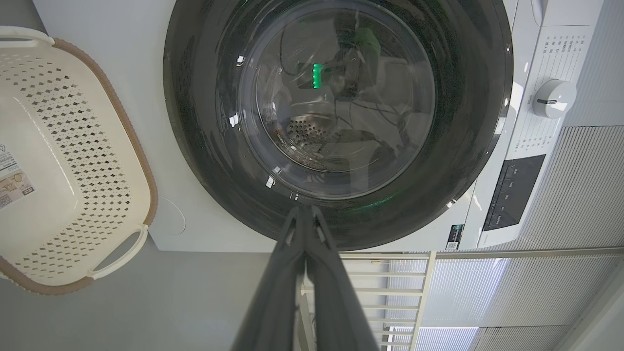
Prompt: Can you tell how far the spot at 503,236 is from the camera?
(A) 80.6 cm
(B) 41.2 cm
Response: (B)

Prompt: Camera-to-spot at 74,128 range?
(A) 34.6 cm
(B) 20.2 cm
(C) 11.8 cm
Response: (A)

Prompt: Range to the spot at 185,23?
(A) 41.1 cm
(B) 26.9 cm
Response: (B)

Prompt: The spot at 207,244 vs the spot at 101,163: is the first one nearer the camera?
(A) No
(B) Yes
Response: (A)

Prompt: Distance from the spot at 101,163 to the spot at 503,236?
(A) 31.3 cm
(B) 46.8 cm
(C) 104.1 cm
(D) 69.8 cm
Response: (D)

